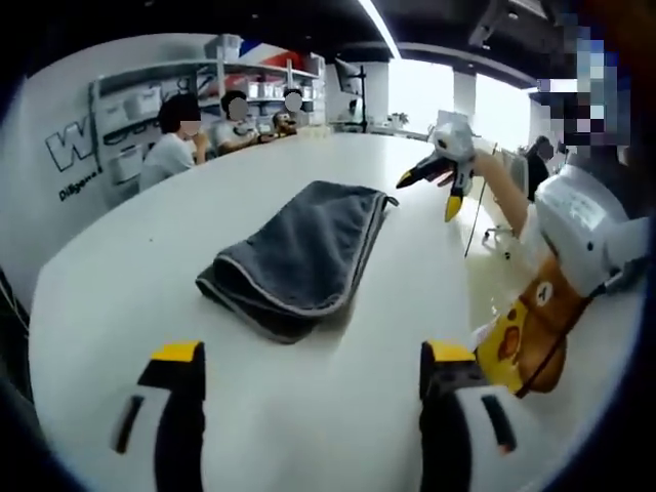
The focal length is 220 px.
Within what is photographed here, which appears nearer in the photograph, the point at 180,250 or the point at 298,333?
the point at 298,333

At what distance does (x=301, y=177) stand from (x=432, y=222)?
40.3 centimetres

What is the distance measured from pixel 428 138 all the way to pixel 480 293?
2757 mm

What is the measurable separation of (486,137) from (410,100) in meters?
2.238

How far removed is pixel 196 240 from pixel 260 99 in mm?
3197

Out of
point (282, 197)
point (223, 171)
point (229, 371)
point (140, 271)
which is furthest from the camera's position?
point (223, 171)

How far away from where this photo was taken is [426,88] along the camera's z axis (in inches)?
154.52

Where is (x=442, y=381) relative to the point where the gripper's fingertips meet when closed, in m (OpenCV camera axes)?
(0.050, 0.003, -0.062)

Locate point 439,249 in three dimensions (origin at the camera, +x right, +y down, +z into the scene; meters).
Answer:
(0.202, 0.008, 0.334)

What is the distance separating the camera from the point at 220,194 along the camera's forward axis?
0.563 meters

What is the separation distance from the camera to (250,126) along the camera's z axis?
5.191 ft

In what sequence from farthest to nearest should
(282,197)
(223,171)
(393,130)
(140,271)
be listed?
(393,130) → (223,171) → (282,197) → (140,271)

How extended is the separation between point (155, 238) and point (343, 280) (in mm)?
437

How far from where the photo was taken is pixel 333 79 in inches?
170.97

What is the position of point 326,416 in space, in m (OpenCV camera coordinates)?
(0.004, 0.150, 0.144)

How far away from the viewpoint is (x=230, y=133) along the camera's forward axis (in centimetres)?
153.3

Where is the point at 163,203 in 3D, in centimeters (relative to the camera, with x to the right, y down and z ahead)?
(-52.3, -13.7, 56.2)

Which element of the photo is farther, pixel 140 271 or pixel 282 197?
pixel 282 197

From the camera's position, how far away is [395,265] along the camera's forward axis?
1.003 feet

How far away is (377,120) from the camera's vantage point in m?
3.294

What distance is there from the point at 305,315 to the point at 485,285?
1.707 metres

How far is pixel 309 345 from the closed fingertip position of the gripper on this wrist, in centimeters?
10.0

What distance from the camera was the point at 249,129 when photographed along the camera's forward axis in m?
1.579

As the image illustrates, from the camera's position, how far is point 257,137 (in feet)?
4.612

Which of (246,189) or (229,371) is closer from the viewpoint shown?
(229,371)

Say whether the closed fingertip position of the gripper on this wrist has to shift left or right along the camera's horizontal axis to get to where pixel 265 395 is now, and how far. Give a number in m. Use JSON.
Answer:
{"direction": "left", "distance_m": 0.050}

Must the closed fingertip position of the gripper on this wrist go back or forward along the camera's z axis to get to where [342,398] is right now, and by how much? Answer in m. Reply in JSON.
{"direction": "forward", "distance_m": 0.035}
